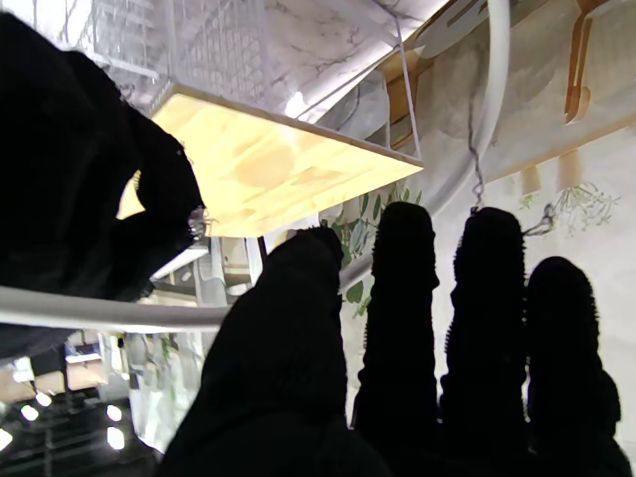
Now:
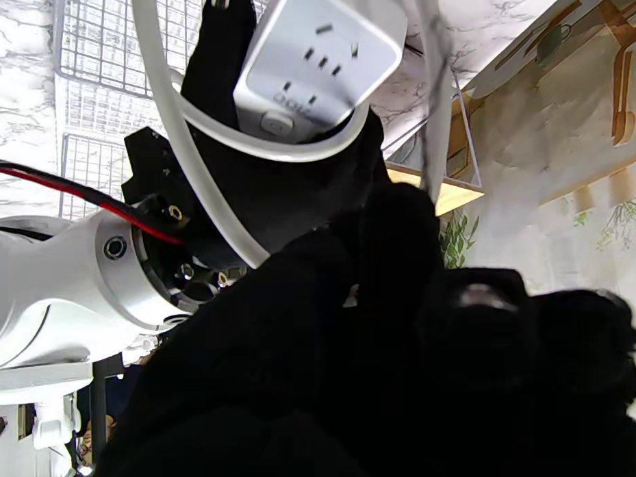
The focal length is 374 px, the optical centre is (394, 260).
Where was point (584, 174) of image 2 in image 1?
[534, 153]
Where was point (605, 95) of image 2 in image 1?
[561, 66]
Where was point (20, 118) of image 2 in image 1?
out of view
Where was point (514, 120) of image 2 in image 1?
[464, 86]
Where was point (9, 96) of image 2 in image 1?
out of view
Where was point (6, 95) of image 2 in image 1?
out of view
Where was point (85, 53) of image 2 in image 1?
out of view
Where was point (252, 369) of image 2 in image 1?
on the gripper
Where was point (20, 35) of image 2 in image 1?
out of view
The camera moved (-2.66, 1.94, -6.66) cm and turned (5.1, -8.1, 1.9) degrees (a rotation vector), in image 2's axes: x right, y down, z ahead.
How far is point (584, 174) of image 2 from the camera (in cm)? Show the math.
Same point in image 1: (534, 153)
Lens distortion: small
With the camera's turn undone = (534, 153) rotated by (-5.1, 8.1, -1.9) degrees = (591, 177)
Parallax in x = 591 - 584 = 7 px, too small to triangulate
Depth by eye: about 58.4 cm
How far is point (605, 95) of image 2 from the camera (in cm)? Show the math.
Same point in image 1: (561, 66)
Lens distortion: small
With the camera's turn undone = (561, 66) rotated by (-5.1, 8.1, -1.9) degrees = (614, 88)
Parallax in x = 614 - 605 = 9 px, too small to triangulate
Depth by eye: about 57.6 cm
